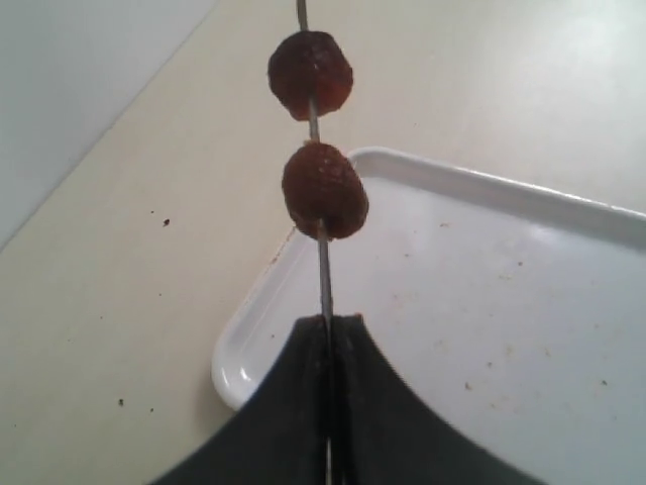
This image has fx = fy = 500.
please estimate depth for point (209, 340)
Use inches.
11.7 inches
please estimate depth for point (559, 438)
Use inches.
9.2 inches
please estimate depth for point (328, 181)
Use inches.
4.6 inches
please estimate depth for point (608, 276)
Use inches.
10.9 inches
